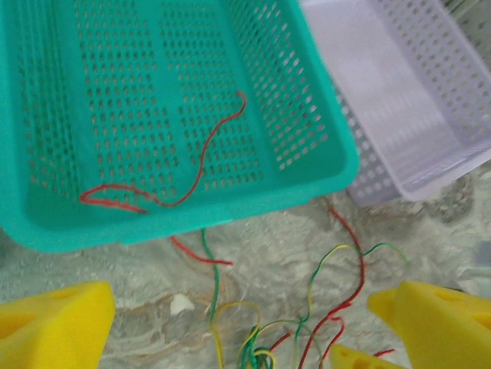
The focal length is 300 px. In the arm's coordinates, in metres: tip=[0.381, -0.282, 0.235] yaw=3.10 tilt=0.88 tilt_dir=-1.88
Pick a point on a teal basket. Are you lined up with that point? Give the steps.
Teal basket: at (116, 88)
Where the gripper would land if lowered vertically: (183, 305)
Error right in the picture: about -0.092 m
Error up in the picture: about 0.218 m
Picture right, in the arm's axes = (cos(yaw), sin(yaw)) = (cos(3.10), sin(3.10)) = (-0.999, 0.042)
Picture up, in the arm's axes = (-sin(yaw), cos(yaw)) = (-0.042, -0.999)
Move = error right * picture right + error up * picture up = -0.092 * (-0.999, 0.042) + 0.218 * (-0.042, -0.999) = (0.083, -0.222) m
New position = tip + move = (0.381, -0.282) + (0.083, -0.222) = (0.464, -0.504) m
Distance to move = sqrt(0.083^2 + (-0.222)^2) = 0.237 m
Lined up (within 0.02 m)? 0.237 >= 0.02, so no
